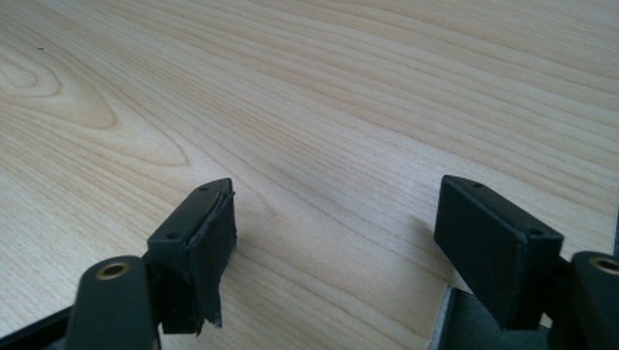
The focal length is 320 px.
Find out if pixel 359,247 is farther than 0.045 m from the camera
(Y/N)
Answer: Y
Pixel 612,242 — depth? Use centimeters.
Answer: approximately 10.4 cm
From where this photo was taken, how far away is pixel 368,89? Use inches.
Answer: approximately 5.5 in
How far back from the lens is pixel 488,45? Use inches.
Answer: approximately 6.1 in
